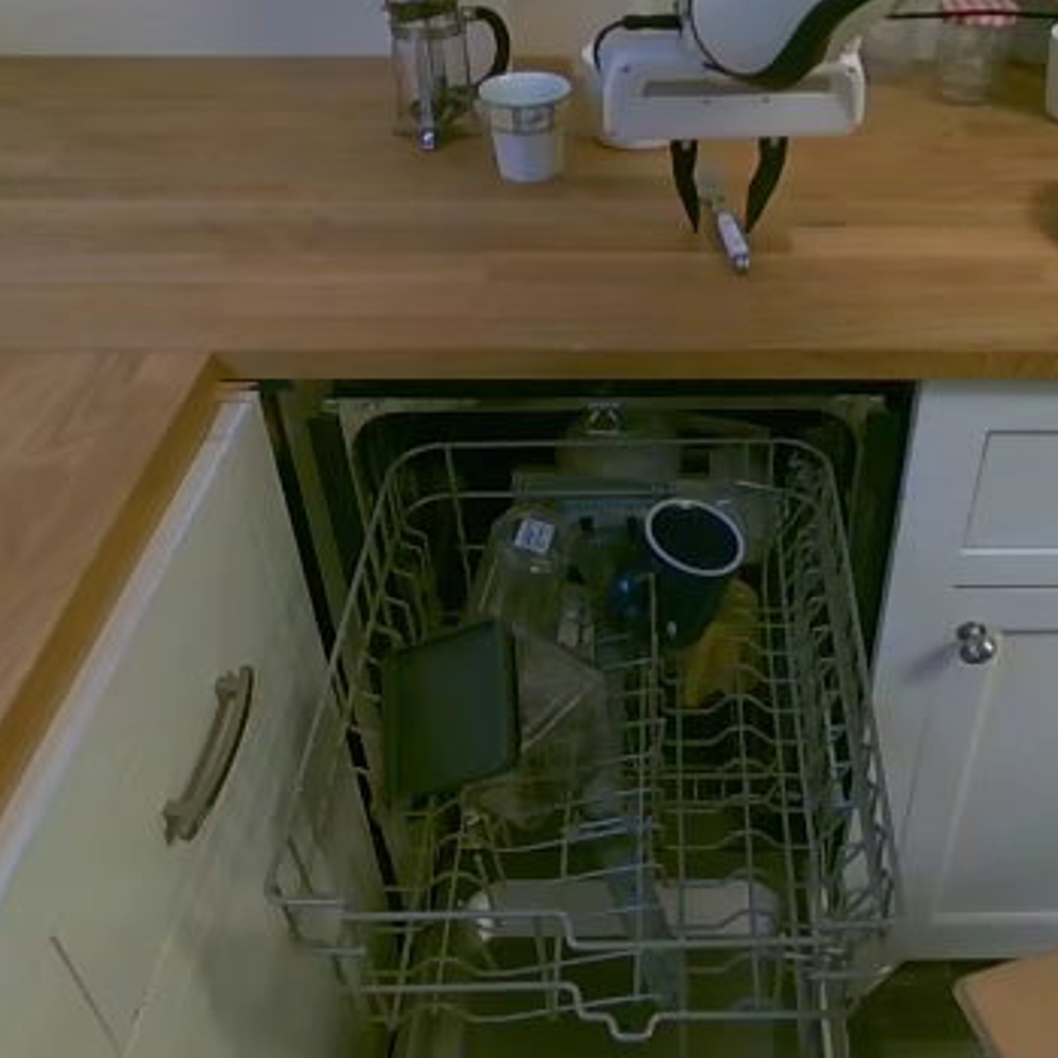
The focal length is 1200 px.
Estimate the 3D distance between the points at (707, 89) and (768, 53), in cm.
19.8
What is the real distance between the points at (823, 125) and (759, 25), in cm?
23.8
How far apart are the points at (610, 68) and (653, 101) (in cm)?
4.1
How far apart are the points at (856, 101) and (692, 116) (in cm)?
12.4
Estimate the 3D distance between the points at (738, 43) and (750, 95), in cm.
19.4
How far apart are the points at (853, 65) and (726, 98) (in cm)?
9.6
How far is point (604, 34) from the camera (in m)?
0.871
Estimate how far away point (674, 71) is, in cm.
87.9
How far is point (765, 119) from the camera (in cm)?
91.4
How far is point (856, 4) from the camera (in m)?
0.662
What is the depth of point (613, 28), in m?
0.867
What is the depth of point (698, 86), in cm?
89.2
